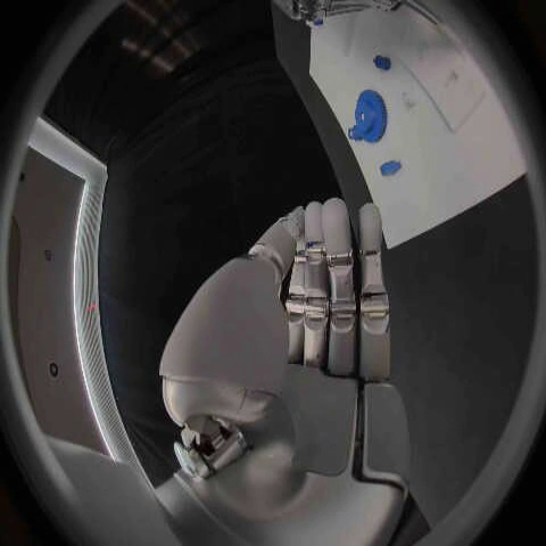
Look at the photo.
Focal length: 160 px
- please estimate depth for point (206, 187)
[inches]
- The camera is 25.9 inches from point (206, 187).
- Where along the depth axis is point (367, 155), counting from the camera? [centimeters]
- Somewhere near 19.3 centimeters.
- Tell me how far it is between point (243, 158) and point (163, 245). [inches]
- Straight line: 20.5 inches.
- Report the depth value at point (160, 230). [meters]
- The depth is 0.650 meters.
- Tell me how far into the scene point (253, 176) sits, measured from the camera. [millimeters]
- Roughly 618 millimeters from the viewpoint.
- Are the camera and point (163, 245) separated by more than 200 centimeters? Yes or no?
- no
